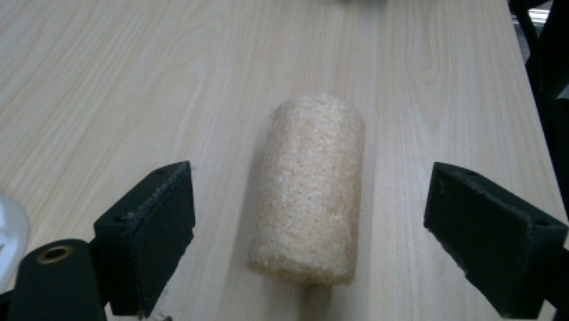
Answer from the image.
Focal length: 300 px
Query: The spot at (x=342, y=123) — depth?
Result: 13.8 cm
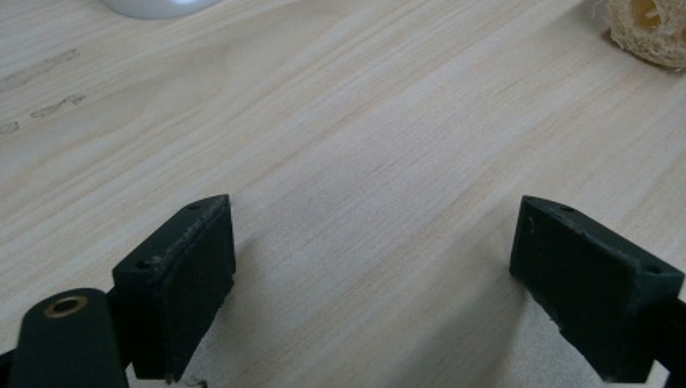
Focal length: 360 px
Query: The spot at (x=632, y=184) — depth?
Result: 11.8 cm
